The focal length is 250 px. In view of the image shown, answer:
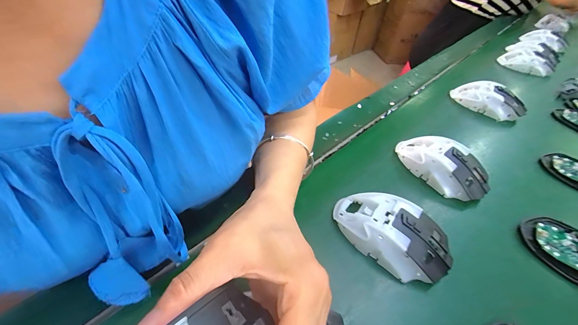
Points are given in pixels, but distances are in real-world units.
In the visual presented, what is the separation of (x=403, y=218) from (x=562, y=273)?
0.171m

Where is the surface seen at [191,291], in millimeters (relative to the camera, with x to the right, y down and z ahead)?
(-47, 62, 122)

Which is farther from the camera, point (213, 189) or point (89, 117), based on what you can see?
point (213, 189)

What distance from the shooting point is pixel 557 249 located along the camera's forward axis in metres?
0.262

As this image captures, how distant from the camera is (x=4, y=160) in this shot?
0.128 meters

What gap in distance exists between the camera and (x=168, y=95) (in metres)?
0.157

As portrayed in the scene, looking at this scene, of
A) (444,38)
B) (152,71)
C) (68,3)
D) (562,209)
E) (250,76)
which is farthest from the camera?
(444,38)

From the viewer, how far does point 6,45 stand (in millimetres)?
110

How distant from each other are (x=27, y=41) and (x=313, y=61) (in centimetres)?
17.6

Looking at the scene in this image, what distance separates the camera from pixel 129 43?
13.5 centimetres

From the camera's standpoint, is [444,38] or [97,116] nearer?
[97,116]

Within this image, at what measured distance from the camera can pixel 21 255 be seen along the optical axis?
15.0 cm

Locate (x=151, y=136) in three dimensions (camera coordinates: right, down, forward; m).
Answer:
(-0.088, -0.017, 0.163)

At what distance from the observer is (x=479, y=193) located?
0.974 feet

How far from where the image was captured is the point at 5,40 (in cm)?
10.9

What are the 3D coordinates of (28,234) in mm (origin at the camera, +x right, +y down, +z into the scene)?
(-150, 42, 146)

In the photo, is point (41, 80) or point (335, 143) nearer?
point (41, 80)

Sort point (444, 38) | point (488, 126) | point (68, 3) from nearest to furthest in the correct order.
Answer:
point (68, 3)
point (488, 126)
point (444, 38)

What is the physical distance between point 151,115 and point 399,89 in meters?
0.463

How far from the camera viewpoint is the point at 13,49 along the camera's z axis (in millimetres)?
111

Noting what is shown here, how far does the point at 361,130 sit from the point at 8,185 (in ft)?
1.227

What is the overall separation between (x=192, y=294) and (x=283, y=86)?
0.175 m

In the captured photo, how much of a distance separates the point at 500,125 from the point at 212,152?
48.2 cm
